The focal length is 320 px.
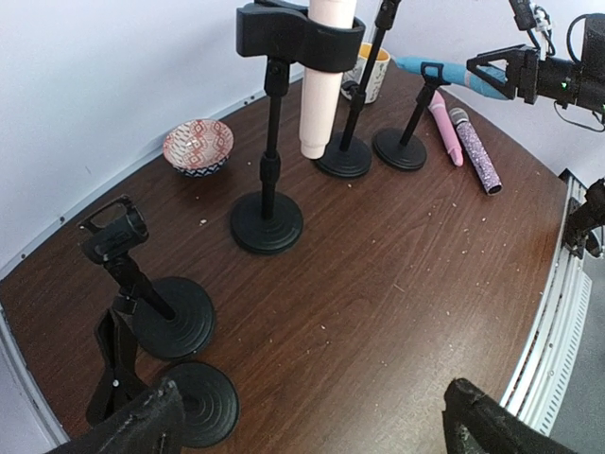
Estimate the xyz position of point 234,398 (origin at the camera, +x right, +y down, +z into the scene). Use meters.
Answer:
(-0.090, 0.192, 0.337)

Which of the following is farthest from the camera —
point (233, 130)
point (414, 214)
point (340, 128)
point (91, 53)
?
point (340, 128)

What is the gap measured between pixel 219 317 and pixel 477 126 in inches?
29.59

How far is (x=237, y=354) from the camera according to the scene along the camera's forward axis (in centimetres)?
37.8

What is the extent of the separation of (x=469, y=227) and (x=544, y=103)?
497 mm

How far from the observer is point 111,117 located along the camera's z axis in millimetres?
423

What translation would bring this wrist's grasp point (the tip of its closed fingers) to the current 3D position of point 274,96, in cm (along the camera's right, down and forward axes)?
(-3.4, -18.0, 17.6)

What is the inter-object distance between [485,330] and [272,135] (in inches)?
16.58

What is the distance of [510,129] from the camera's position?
0.77 m

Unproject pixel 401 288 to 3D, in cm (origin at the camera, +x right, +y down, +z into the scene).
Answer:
(13.4, 7.8, 45.7)

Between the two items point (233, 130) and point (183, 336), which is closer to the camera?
point (183, 336)

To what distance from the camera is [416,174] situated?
23.01 inches

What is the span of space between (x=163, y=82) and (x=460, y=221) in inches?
22.98

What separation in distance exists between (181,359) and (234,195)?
0.27 meters

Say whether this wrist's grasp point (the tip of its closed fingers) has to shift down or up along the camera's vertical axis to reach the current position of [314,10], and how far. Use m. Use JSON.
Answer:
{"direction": "up", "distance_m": 0.214}

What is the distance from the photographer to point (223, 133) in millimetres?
506

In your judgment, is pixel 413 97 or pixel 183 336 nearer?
pixel 183 336

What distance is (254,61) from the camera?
596 mm

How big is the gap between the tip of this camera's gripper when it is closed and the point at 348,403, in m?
0.32

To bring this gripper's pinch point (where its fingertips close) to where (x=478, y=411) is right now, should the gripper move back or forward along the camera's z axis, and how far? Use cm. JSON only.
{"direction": "back", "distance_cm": 2.3}

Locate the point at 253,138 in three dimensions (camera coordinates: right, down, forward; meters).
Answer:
(-0.108, -0.184, 0.573)

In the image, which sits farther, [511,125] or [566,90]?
[511,125]

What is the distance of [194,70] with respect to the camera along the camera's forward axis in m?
0.49

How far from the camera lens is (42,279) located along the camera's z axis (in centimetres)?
37.5

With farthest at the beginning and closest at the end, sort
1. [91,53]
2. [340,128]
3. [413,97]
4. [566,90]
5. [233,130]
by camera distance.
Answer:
1. [413,97]
2. [340,128]
3. [233,130]
4. [91,53]
5. [566,90]

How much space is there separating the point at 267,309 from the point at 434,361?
246 mm

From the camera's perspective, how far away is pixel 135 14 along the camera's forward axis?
335 millimetres
